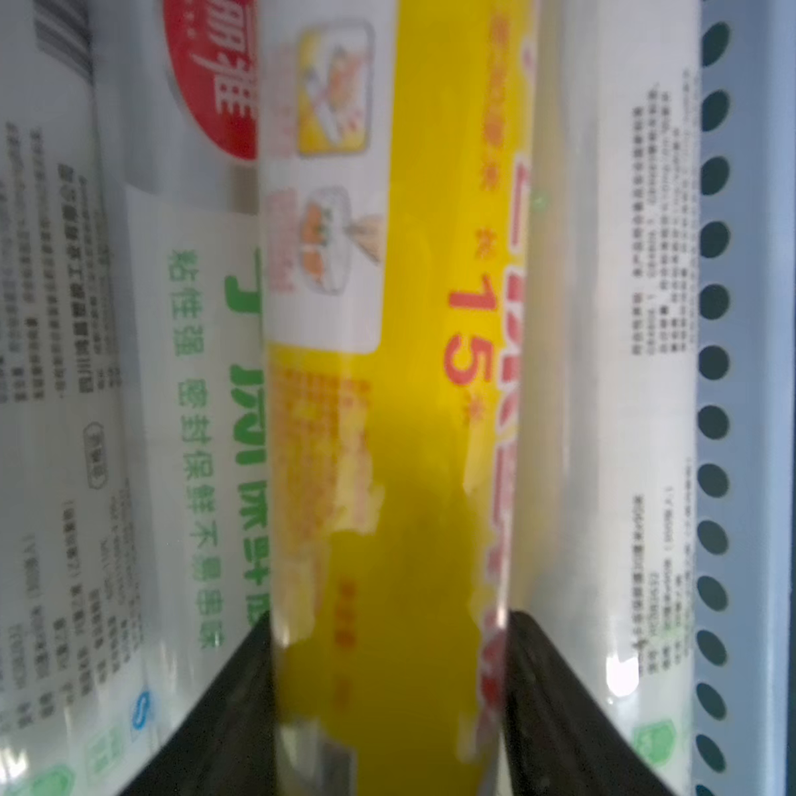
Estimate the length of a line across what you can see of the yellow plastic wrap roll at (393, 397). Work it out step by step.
True size: about 3.6 cm
Opposite edges: (267, 396), (518, 398)
Apparent size = sqrt((518 - 267)^2 + (398 - 396)^2) = 251 px
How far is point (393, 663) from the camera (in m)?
0.06
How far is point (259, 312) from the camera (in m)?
0.10
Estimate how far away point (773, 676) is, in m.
0.11
